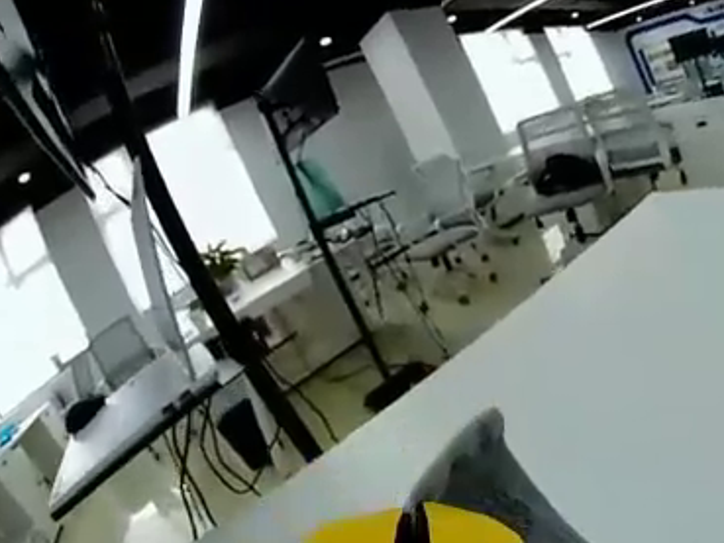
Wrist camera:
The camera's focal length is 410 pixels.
### Along the viewing direction, how far away is the point at (411,85), in meters? Leave out the unit.
3.95

### How far from the camera would you say the point at (124,373) is, in meters? Leave out the unit.
2.87

### Can you measure the point at (124,373) to the point at (487,159), in meters? Leave out the unit.
3.90

